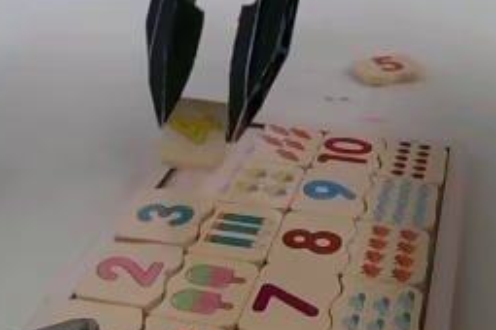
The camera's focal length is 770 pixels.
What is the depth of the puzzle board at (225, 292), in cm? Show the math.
Actual size ≈ 12.5 cm
Opposite edges: (72, 274), (449, 319)
Size in pixels = √((449 − 72)² + (319 − 274)²) = 380 px
Distance = focal length × actual size ÷ size in pixels = 770 × 12.5 ÷ 380 = 25.3 cm
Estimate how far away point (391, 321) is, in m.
0.240
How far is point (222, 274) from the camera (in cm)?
25.5
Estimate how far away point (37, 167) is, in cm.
31.9
